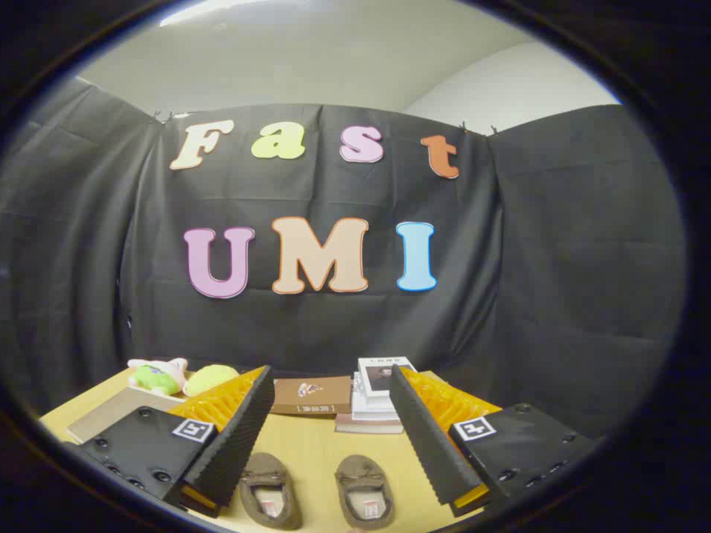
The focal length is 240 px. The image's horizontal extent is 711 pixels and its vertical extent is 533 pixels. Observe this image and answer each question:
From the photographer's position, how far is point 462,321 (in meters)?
0.965

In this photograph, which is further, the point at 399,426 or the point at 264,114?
the point at 264,114

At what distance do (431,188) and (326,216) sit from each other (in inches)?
19.80

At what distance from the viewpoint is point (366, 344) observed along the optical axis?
3.108ft

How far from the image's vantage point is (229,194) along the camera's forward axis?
90.9cm

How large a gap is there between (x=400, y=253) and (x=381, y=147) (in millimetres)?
583

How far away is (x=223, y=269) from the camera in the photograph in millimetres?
881

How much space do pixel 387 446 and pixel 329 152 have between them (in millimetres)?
1217

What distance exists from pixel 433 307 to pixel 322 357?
20.28 inches

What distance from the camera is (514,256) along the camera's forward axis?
0.943m

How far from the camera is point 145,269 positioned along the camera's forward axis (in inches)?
31.84

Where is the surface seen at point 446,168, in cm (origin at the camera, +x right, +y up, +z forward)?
(45.4, 55.3, 104.7)

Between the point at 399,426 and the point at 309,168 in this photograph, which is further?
the point at 309,168

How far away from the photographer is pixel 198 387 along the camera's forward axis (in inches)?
17.86

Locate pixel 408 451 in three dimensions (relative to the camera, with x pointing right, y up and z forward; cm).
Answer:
(12.7, -46.0, 37.2)

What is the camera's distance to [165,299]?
32.18 inches
